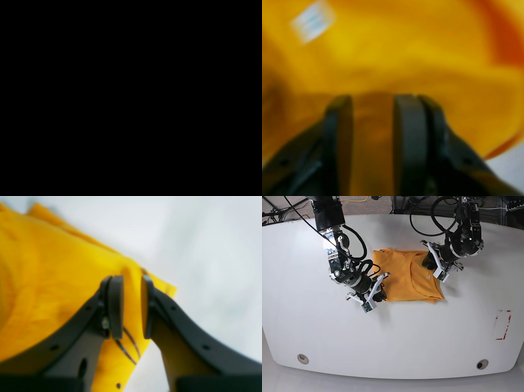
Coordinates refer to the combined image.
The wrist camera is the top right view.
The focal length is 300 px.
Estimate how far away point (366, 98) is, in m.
0.141
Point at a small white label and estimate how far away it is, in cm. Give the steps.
Pixel: (312, 19)
Opposite edges: (297, 33), (332, 8)
Size in the image = sqrt((332 - 297)^2 + (33 - 8)^2) = 43 px
Physical size: about 2.0 cm
Distance from the camera = focal length * physical size / size in the image = 300 * 2.0 / 43 = 14.0 cm
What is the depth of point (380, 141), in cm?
13.9
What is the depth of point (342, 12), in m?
0.139
